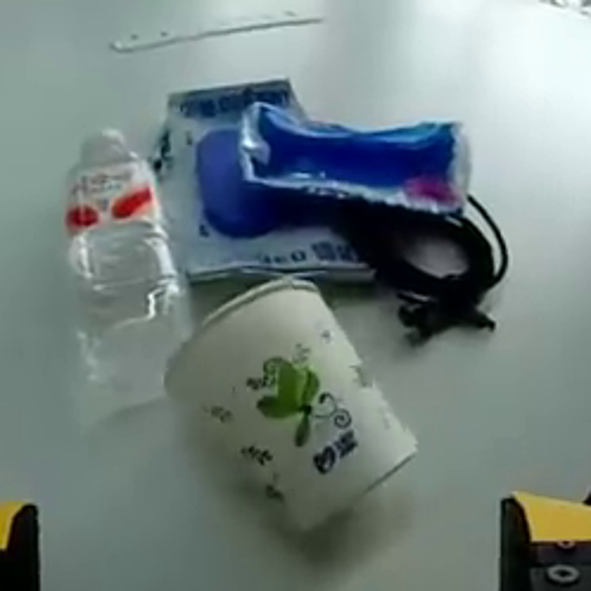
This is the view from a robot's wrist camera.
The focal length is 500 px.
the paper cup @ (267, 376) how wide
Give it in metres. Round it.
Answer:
0.08m
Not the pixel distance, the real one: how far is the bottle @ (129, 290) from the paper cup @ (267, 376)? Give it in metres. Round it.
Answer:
0.08m
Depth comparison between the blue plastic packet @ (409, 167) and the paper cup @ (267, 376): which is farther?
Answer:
the blue plastic packet
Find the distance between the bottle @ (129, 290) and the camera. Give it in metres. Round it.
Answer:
0.21m
